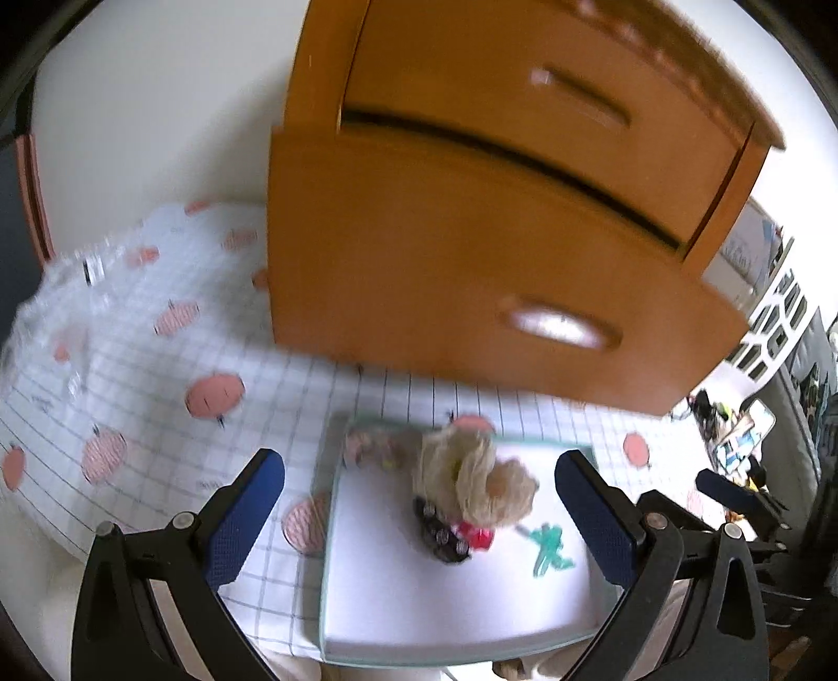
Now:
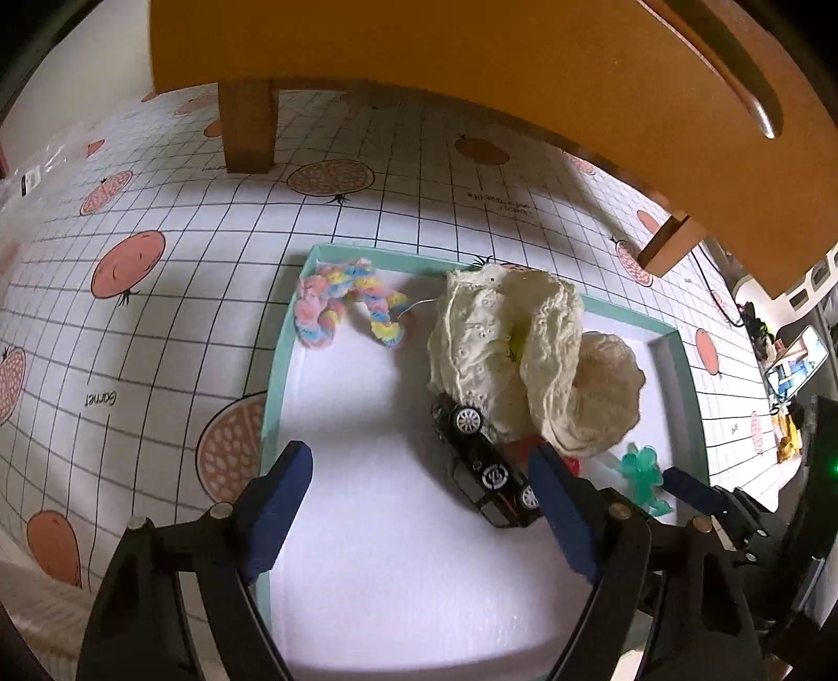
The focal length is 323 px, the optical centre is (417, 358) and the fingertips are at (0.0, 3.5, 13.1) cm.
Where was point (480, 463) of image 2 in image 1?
[434, 531]
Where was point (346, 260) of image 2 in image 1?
[369, 426]
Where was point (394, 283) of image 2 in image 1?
[395, 438]
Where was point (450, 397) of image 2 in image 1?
[421, 498]
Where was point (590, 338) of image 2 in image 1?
[502, 465]
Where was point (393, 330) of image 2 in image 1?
[394, 464]
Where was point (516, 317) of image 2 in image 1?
[457, 458]
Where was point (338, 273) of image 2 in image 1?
[366, 436]
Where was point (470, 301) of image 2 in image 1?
[432, 451]
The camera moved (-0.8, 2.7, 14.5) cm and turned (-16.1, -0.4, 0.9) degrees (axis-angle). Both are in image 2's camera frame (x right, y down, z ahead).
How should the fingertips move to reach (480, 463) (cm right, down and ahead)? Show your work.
Same point in image 1: (434, 531)
Lens distortion: noticeable, but triangulation still works here
With the camera's turn undone = (434, 531) rotated by (16.1, 0.4, -0.9) degrees = (436, 427)
Disparity in x = 436 − 480 = -44 px
Pixels from centre = 436 − 417 = 19 px
Depth = (focal length × move right − pixels from centre × move ahead) ÷ disparity = (323 × (-0.8) − 19 × 14.5) ÷ (-44) = (-258.4 − 275.5) ÷ (-44) = -533.9 ÷ (-44) = 12.1 cm
Right of the camera ≈ 2.5 cm
Down from the camera ≈ 4.2 cm
Offset = (right, down, depth) − fingertips = (2.5, 4.2, 12.1) − (0.0, 3.5, 13.1) = (2.5, 0.7, -1.0) cm
Between the fingers? maybe
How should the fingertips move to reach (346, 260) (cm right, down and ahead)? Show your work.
Same point in image 1: (369, 426)
Lens distortion: too large to triangulate
Depth ≈ 15.9 cm
Right of the camera ≈ -3.7 cm
Down from the camera ≈ -5.1 cm
Offset = (right, down, depth) − fingertips = (-3.7, -5.1, 15.9) − (0.0, 3.5, 13.1) = (-3.7, -8.6, 2.8) cm
Between the fingers? no
